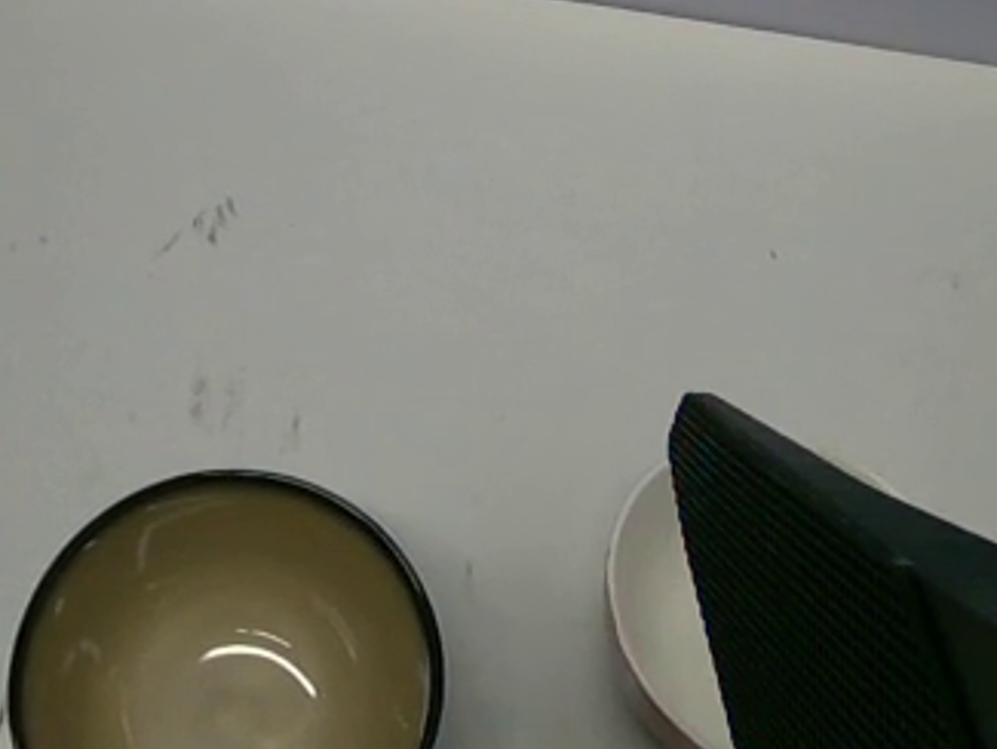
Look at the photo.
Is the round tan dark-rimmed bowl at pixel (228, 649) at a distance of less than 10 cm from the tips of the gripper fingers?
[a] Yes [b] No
[b] No
